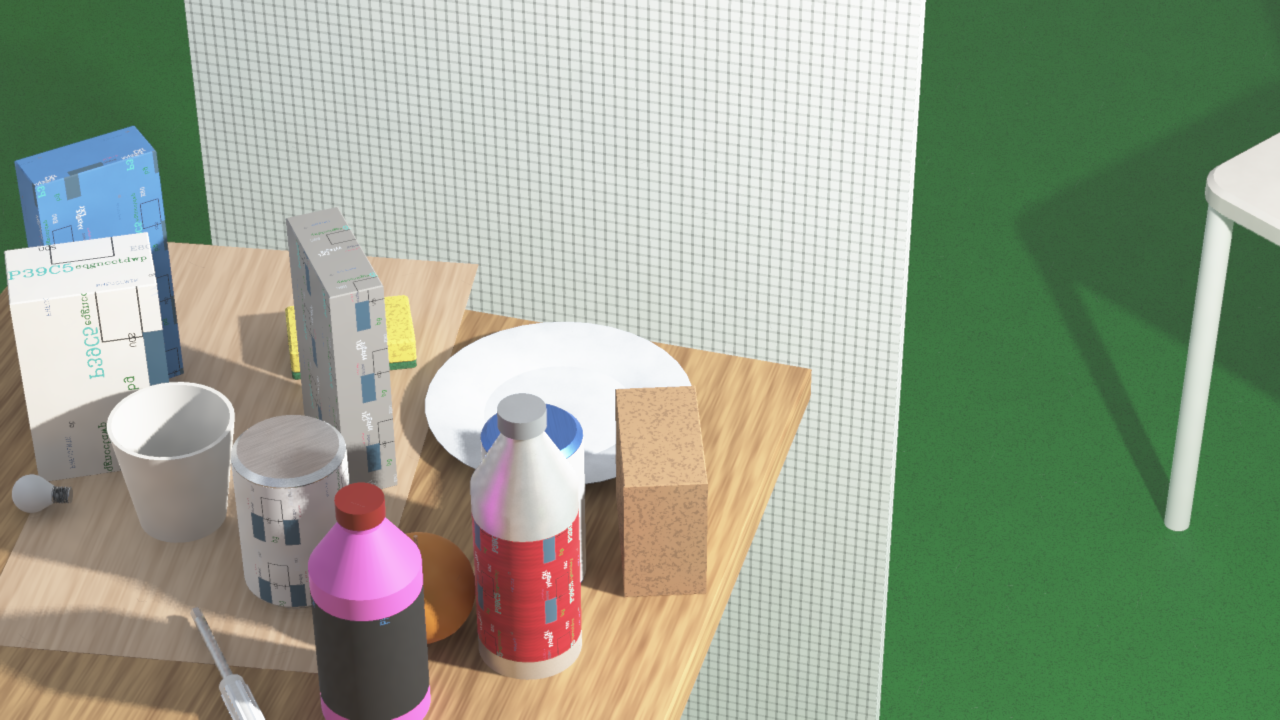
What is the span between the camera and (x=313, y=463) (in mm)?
1805

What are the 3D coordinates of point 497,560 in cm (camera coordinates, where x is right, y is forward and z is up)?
(-8.8, 174.9, -12.4)

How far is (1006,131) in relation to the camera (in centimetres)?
385.6

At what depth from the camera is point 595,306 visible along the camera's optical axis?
8.134 feet

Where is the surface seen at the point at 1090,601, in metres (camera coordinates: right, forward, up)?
(0.492, 3.085, -0.264)

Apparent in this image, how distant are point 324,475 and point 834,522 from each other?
32.97 inches

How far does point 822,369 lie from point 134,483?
75.6 cm

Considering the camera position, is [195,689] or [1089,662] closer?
[195,689]

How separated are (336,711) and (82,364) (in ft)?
1.073

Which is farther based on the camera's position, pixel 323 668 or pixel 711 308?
pixel 711 308

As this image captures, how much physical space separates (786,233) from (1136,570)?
92.8 cm

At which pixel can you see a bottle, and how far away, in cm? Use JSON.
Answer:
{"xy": [526, 547], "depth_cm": 173.7}

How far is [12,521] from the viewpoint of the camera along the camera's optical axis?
1932 millimetres

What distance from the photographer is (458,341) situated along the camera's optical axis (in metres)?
2.096

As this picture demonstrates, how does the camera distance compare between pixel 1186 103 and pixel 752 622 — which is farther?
pixel 1186 103

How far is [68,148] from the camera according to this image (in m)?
1.951

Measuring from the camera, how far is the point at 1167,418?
3.345m

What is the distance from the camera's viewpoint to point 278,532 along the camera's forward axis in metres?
1.814
